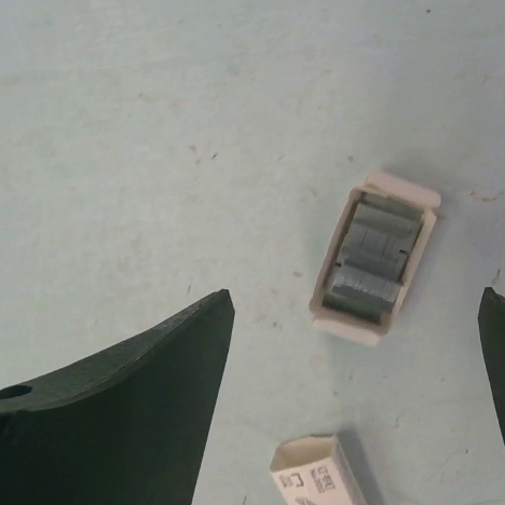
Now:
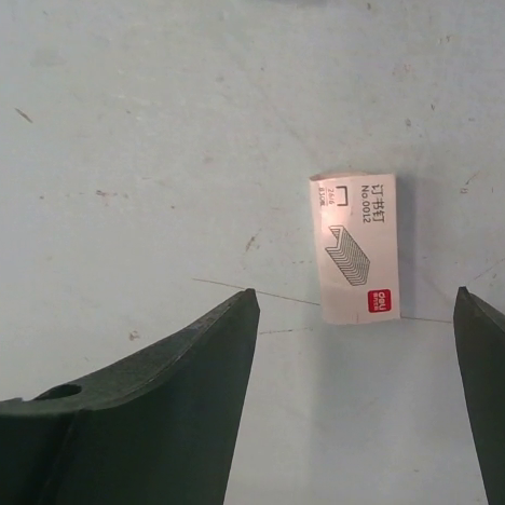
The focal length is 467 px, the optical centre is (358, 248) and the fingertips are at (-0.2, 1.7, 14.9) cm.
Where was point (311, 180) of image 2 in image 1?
[271, 471]
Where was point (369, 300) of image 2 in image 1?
out of view
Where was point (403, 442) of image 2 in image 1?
out of view
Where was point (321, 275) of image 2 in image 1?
out of view
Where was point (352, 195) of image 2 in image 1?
[304, 478]
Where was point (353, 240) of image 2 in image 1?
[315, 504]
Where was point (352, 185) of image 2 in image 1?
[302, 471]
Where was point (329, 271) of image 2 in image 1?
out of view
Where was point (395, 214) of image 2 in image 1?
[341, 478]
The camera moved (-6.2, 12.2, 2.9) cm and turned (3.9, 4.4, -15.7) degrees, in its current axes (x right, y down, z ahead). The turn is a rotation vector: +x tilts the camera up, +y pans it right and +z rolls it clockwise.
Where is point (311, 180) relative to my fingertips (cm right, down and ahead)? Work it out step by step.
Match in image 1: (271, 471)
Lens distortion: small
With the camera's turn undone = (271, 471) rotated by (-3.9, -4.4, 15.7) degrees = (165, 477)
Parallax in y = 477 - 180 = 297 px
Pixels from centre = 477 - 248 = 229 px
Depth = (focal length * move down - pixels from centre * move ahead) / parallax = (467 * 12.2 - 229 * 2.9) / 297 = (5697.4 - 664.1) / 297 = 5033.3 / 297 = 16.9 cm
Right of the camera = (x - centre x) * depth / focal length = (311 - 358) * 16.9 / 467 = -1.7 cm
Down from the camera = (y - centre y) * depth / focal length = (180 - 248) * 16.9 / 467 = -2.5 cm
From the fingertips = (right, down, depth) - fingertips = (-1.7, -2.5, 16.9) - (-0.2, 1.7, 14.9) = (-1.5, -4.2, 2.0) cm
Between the fingers? no
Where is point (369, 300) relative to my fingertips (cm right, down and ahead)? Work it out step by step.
Match in image 1: out of view, so can't triangulate
Estimated depth: about 17.1 cm
Right of the camera = (x - centre x) * depth / focal length = (369 - 358) * 17.1 / 467 = 0.4 cm
Down from the camera = (y - centre y) * depth / focal length = (300 - 248) * 17.1 / 467 = 1.9 cm
From the fingertips = (right, down, depth) - fingertips = (0.4, 1.9, 17.1) - (-0.2, 1.7, 14.9) = (0.6, 0.2, 2.2) cm
Between the fingers? no
